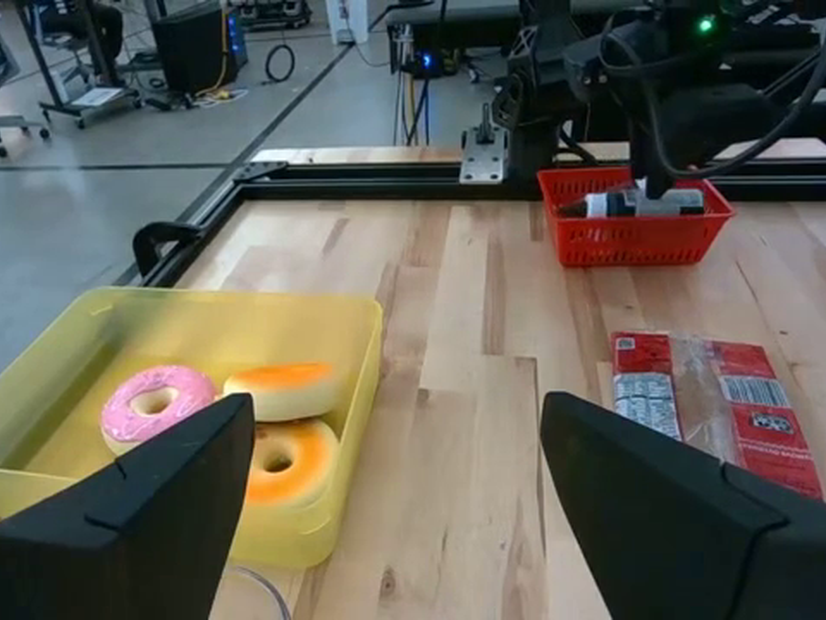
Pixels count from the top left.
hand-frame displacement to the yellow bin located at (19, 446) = left 9.7 inches, down 6.6 inches, forward 9.4 inches
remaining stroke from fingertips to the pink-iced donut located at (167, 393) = 10.6 inches
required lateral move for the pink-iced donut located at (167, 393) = left
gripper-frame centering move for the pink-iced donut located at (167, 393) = left 5.8 inches, down 5.5 inches
